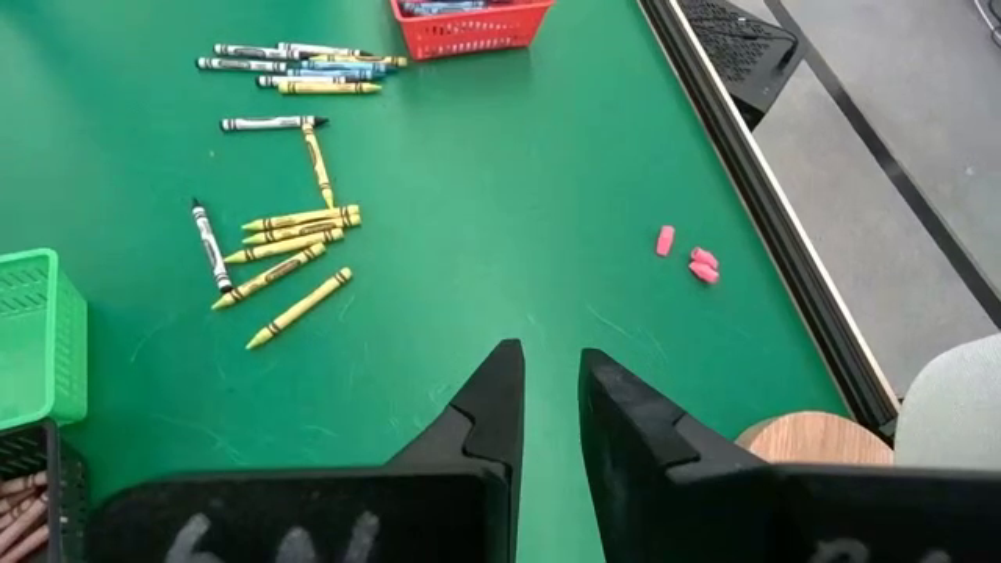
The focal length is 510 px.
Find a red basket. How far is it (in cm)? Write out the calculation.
Location: (502, 25)
Endpoints: (402, 29), (537, 29)
Apparent size = 537 - 402 = 135 px
True size ≈ 13.5 cm
Distance from the camera = focal length × true size / apparent size = 510 × 13.5 / 135 = 51.0 cm
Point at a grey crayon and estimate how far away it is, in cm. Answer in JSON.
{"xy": [207, 63], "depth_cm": 47.1}
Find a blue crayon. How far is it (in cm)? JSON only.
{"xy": [318, 64], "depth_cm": 48.3}
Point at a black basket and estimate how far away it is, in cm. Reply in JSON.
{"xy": [36, 452], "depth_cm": 29.9}
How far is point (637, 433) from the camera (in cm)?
6.9
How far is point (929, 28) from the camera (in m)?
2.090
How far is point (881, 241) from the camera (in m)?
1.586
